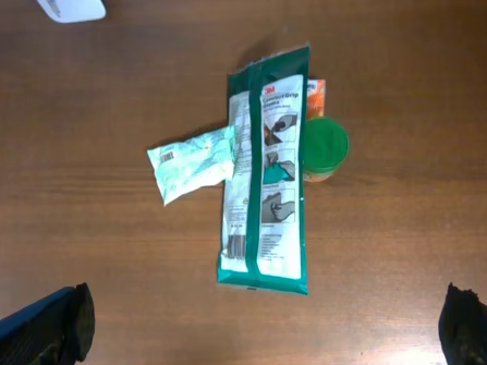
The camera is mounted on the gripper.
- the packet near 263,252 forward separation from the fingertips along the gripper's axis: 28.0 cm.
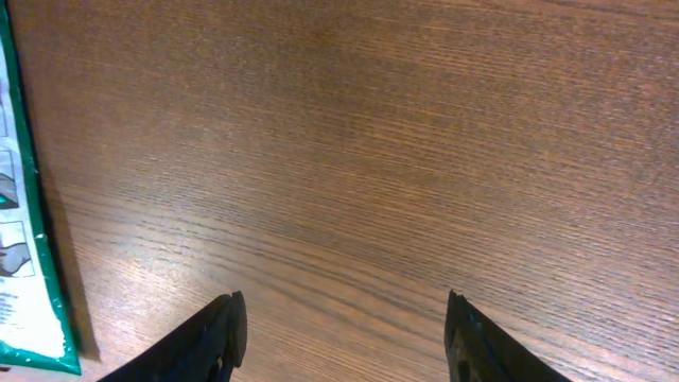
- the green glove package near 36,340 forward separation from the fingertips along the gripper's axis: 10.8 cm.
